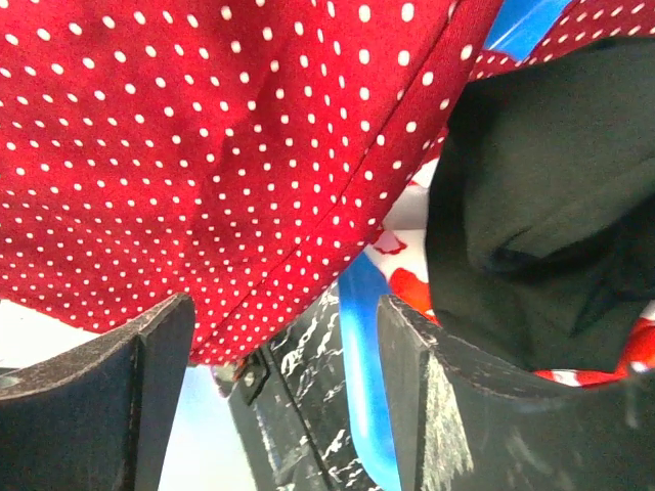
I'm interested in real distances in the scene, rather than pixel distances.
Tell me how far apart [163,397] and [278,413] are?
0.481m

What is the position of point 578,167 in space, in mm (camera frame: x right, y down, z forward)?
(77, -24, 140)

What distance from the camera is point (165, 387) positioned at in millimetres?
115

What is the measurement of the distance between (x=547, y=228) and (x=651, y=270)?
0.081 m

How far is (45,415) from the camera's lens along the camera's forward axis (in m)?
0.061

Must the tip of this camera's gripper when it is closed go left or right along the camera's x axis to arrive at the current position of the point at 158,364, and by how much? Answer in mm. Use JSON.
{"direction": "left", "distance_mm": 27}

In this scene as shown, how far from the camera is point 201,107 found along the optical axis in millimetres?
194

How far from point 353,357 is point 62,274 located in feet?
0.608

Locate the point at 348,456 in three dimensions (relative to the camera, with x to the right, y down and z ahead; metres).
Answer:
(0.020, 0.213, 0.445)

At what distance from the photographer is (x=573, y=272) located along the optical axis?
7.82 inches

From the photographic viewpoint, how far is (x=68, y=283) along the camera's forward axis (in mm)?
257

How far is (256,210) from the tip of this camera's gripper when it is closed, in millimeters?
93

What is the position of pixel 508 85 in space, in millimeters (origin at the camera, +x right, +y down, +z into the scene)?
(69, -61, 172)

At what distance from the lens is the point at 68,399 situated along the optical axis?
0.220 ft

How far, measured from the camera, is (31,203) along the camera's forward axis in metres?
0.223

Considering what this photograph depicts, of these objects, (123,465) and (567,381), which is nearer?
(123,465)

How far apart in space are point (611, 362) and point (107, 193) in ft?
0.851

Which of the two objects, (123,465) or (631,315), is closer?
(123,465)

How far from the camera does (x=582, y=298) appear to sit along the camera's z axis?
20.2 cm

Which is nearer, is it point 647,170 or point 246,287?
point 647,170

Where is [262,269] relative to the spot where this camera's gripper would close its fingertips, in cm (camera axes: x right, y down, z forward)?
(-2.3, -0.5, 10.6)

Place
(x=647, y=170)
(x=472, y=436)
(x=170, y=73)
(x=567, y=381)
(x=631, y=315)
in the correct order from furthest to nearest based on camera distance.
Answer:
(x=567, y=381), (x=631, y=315), (x=170, y=73), (x=647, y=170), (x=472, y=436)

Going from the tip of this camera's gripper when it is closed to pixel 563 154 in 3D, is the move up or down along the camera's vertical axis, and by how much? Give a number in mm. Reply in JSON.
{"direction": "up", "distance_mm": 48}

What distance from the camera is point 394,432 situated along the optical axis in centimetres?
12.3

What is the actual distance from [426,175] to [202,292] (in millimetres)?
162

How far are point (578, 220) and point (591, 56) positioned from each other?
0.225ft

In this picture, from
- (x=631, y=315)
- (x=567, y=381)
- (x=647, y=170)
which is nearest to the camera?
(x=647, y=170)
